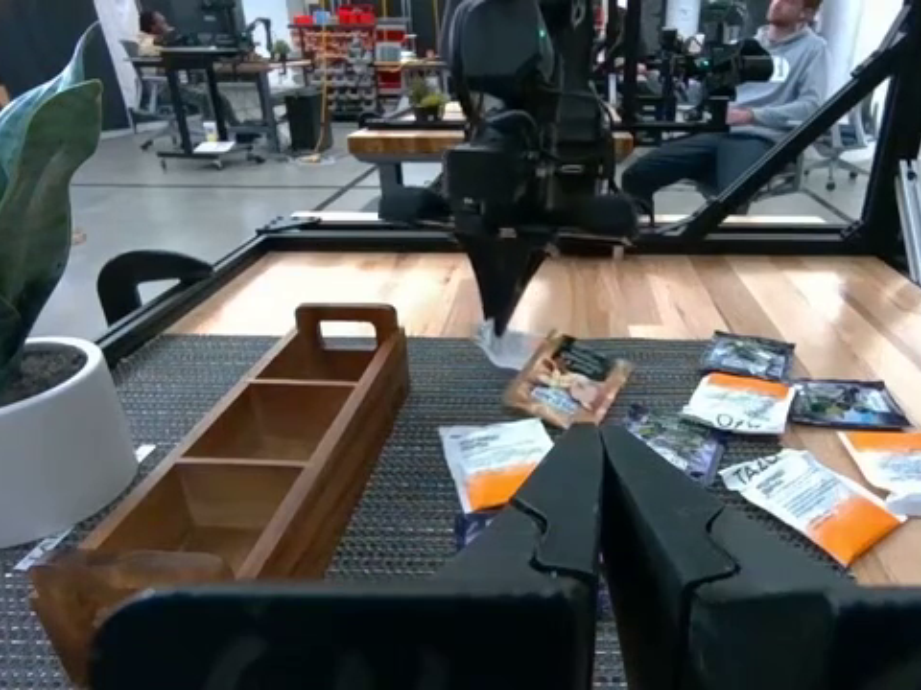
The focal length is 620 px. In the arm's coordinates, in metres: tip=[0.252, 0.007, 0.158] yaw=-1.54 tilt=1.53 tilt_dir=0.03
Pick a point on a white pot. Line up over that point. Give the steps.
White pot: at (33, 459)
Spot straight below the gripper: below the image
Offset right in the image ≈ -0.266 m
Offset up in the image ≈ 0.162 m
Image right, in the arm's axes = (cos(yaw), sin(yaw)) = (cos(-1.54), sin(-1.54)) = (0.031, -1.000)
Image up, in the arm's axes = (-sin(yaw), cos(yaw)) = (1.000, 0.031)
Move = offset right × image right + offset up × image up = -0.266 × (0.031, -1.000) + 0.162 × (1.000, 0.031) = (0.154, 0.271) m
New position = tip + move = (0.252, 0.007) + (0.154, 0.271) = (0.406, 0.278) m
Distance to move = √(0.154² + 0.271²) = 0.312 m
Lined up already (within 0.02 m)? 0.312 ≥ 0.02, so no
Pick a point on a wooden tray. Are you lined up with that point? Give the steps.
Wooden tray: at (236, 510)
Spot straight below the gripper: below the image
Offset right in the image ≈ -0.169 m
Offset up in the image ≈ 0.158 m
Image right, in the arm's axes = (cos(yaw), sin(yaw)) = (cos(-1.54), sin(-1.54)) = (0.031, -1.000)
Image up, in the arm's axes = (-sin(yaw), cos(yaw)) = (1.000, 0.031)
Move = offset right × image right + offset up × image up = -0.169 × (0.031, -1.000) + 0.158 × (1.000, 0.031) = (0.153, 0.174) m
New position = tip + move = (0.252, 0.007) + (0.153, 0.174) = (0.405, 0.181) m
Distance to move = √(0.153² + 0.174²) = 0.232 m
Lined up (within 0.02 m)? 0.232 ≥ 0.02, so no
